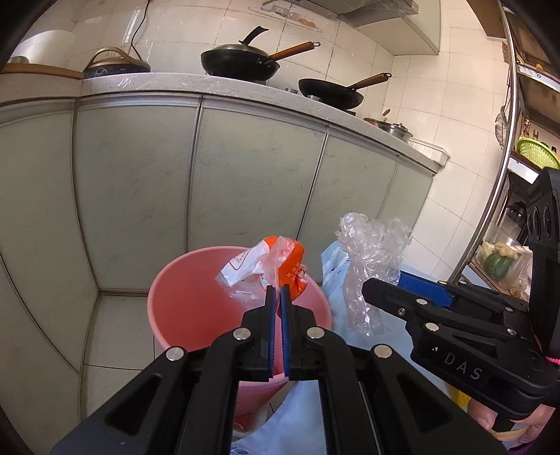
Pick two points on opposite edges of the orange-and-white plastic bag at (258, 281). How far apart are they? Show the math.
True span: about 5.8 cm
Endpoints: (232, 297), (303, 254)
Span in the image = sqrt((303 - 232)^2 + (297 - 254)^2) = 83 px
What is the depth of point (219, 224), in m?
0.665
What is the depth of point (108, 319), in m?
0.553
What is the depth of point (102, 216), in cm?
49.2
